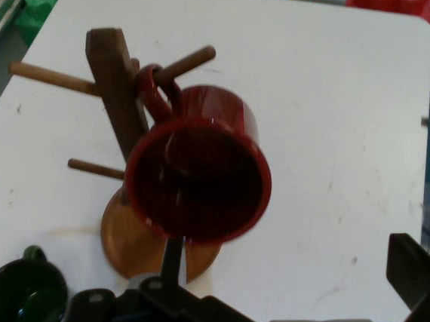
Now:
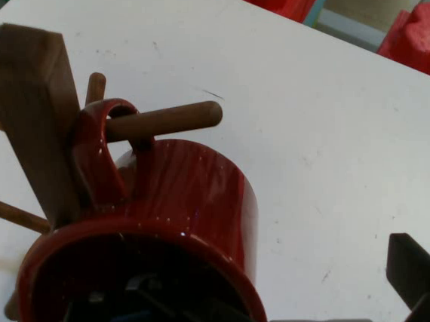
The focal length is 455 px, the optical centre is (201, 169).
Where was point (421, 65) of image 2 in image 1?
[381, 6]
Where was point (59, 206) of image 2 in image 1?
[132, 143]
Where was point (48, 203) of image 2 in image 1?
[126, 141]
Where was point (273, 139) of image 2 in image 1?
[268, 93]
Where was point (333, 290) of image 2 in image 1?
[340, 193]
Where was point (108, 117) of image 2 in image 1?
[151, 74]
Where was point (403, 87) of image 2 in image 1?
[365, 26]
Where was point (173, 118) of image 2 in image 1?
[189, 60]
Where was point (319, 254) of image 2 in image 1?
[323, 170]
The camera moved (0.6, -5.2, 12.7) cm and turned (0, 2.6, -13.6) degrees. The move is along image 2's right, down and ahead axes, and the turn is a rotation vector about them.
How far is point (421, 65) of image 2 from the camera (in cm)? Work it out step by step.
In image 1: (381, 6)
Lens distortion: small
Without the rotation = (381, 6) rotated by (0, -2.6, 13.6) degrees = (390, 53)
Disparity in x = 390 - 421 = -31 px
Pixels from centre = 390 - 201 = 189 px
Depth = (focal length * move right - pixels from centre * move ahead) / disparity = (455 * 0.6 - 189 * 12.7) / (-31) = (273 - 2400.3) / (-31) = -2127.3 / (-31) = 68.6 cm
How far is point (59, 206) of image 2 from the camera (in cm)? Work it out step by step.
In image 1: (132, 143)
Lens distortion: small
Without the rotation = (132, 143) rotated by (0, -2.6, 13.6) degrees = (119, 125)
Disparity in y = 125 - 206 = -81 px
Pixels from centre = 125 - 169 = -44 px
Depth = (focal length * move down - pixels from centre * move ahead) / disparity = (455 * (-5.2) - (-44) * 12.7) / (-81) = (-2366 - (-558.8)) / (-81) = -1807.2 / (-81) = 22.3 cm
